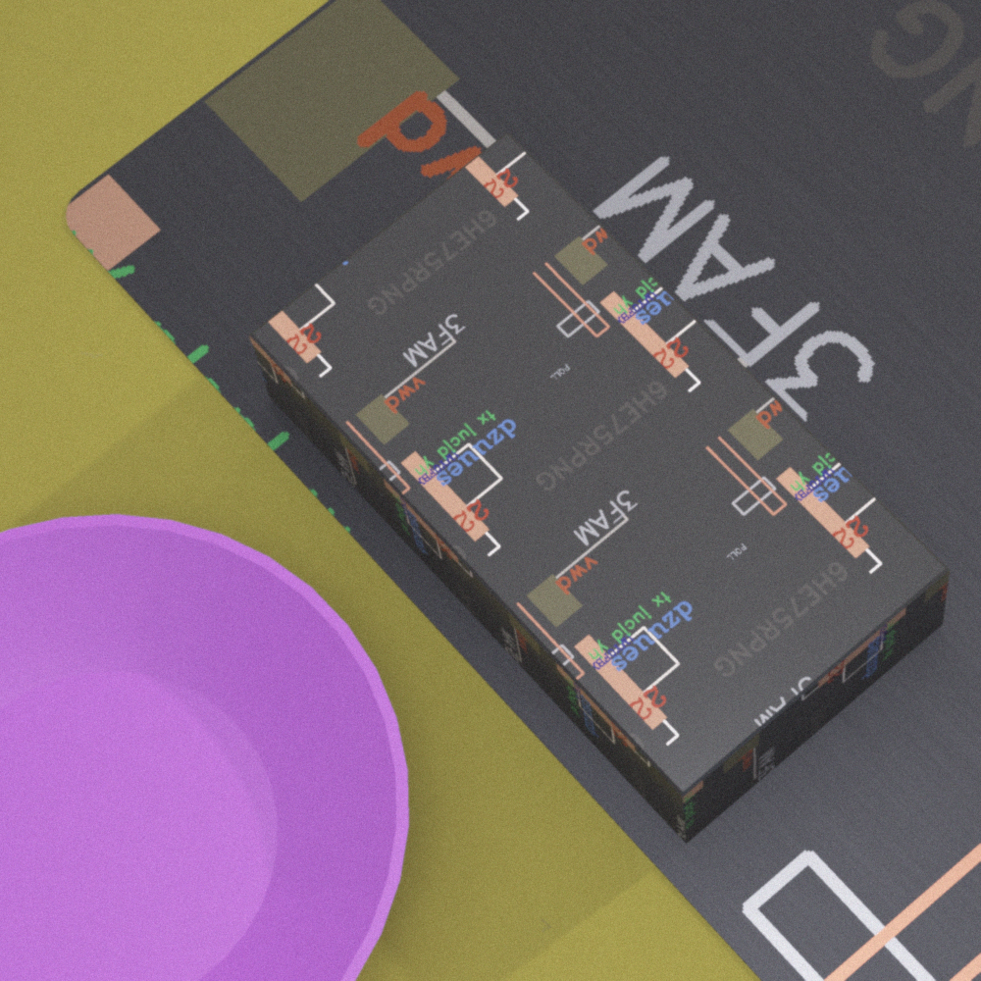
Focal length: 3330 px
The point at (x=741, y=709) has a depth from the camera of 80.1 cm.
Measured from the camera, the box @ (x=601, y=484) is 82.8 cm away.
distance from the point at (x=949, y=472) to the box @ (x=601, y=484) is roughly 9.8 cm
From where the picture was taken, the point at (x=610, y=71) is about 91.9 cm away.
